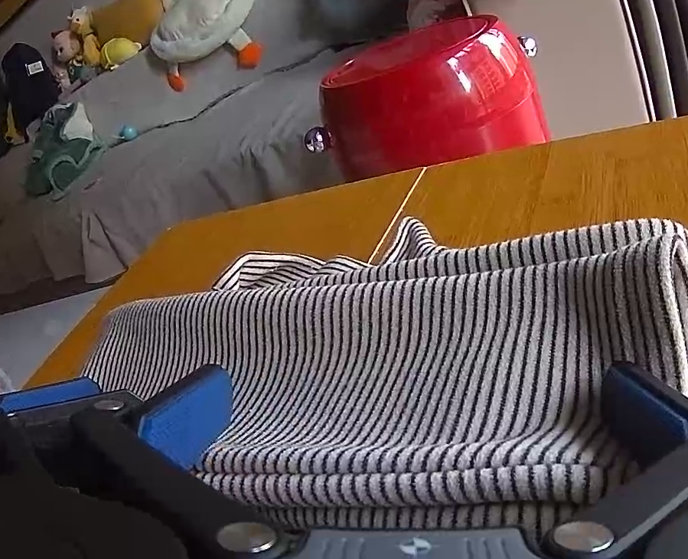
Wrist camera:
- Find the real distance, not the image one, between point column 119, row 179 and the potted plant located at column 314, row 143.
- I can't see the potted plant here.
